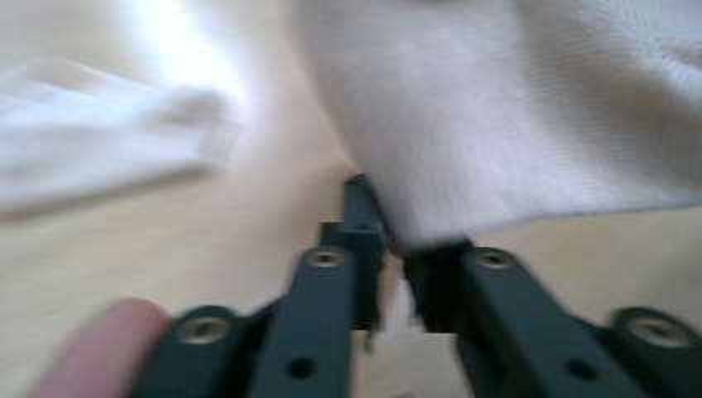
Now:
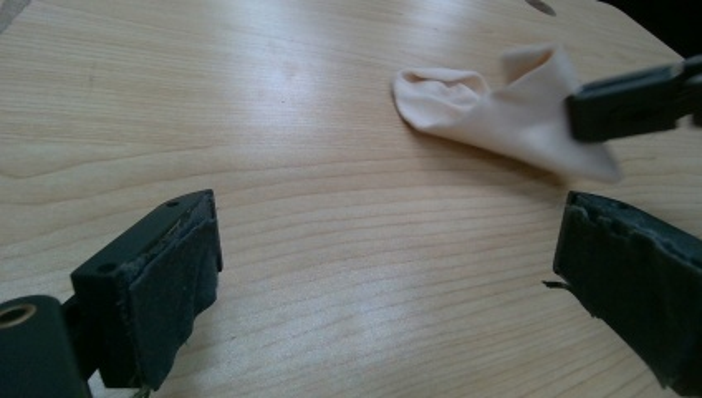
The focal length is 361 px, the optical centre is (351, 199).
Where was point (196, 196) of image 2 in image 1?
on the gripper
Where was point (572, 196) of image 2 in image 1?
on the gripper
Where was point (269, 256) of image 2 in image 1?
out of view
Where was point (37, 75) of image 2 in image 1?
out of view
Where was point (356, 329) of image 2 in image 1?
out of view
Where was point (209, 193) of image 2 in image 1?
on the gripper
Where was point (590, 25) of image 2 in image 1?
out of view
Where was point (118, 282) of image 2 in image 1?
on the gripper
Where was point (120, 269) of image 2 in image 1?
on the gripper
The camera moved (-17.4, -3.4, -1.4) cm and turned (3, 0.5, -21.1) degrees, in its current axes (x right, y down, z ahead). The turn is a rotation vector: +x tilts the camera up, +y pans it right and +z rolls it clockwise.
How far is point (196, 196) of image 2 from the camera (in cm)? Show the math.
Same point in image 1: it moves with the camera, so can't triangulate
Depth ~ 8.5 cm
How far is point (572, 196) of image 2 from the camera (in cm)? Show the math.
Same point in image 1: it moves with the camera, so can't triangulate
Depth ~ 8.5 cm
